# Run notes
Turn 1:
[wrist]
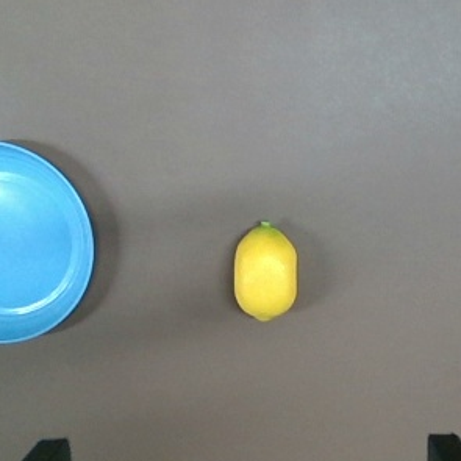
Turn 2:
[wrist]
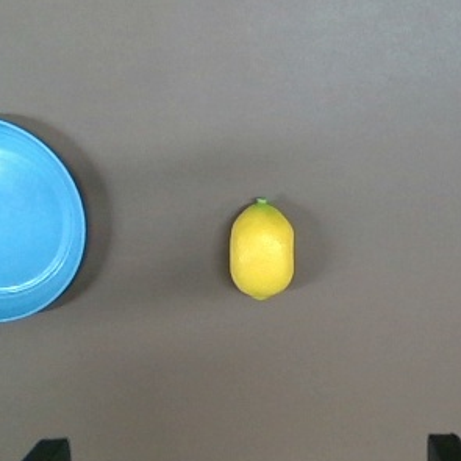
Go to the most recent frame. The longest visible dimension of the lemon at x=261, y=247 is 9.3 cm.
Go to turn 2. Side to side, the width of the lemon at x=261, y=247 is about 5.9 cm.
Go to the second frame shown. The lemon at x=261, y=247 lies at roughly 52.9 cm from the camera.
